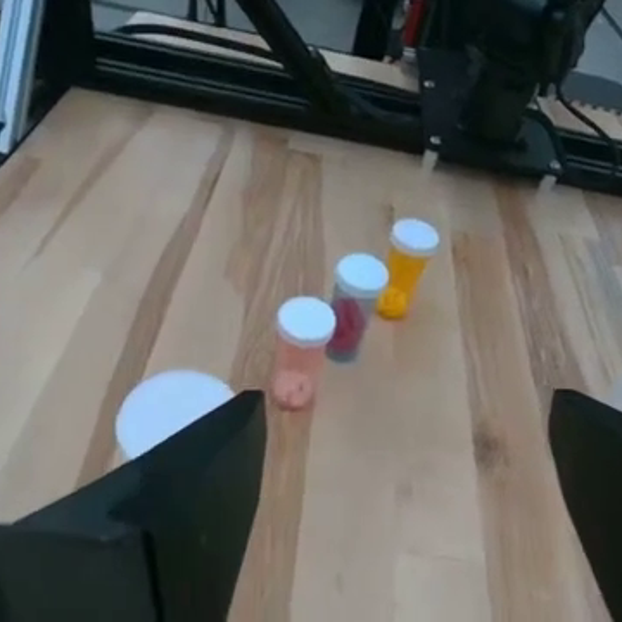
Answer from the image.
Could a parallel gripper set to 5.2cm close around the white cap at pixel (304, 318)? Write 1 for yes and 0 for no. 1
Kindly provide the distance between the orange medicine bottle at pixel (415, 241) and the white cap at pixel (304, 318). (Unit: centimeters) 9cm
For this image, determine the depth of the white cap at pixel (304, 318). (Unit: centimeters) 25cm
